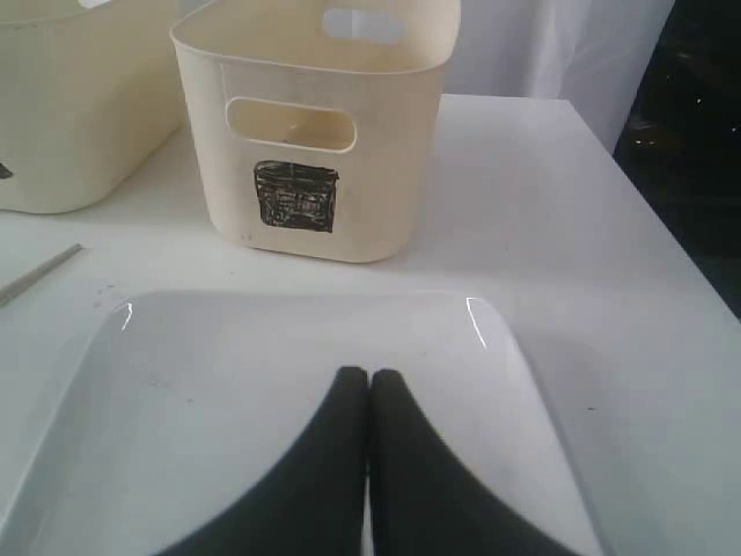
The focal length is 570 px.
right shift needed to reach the white plate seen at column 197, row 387? Yes or no?
Answer: No.
Would the hand remain short of the white plate following a 16 in forward move along its axis? Yes or no?
Answer: No.
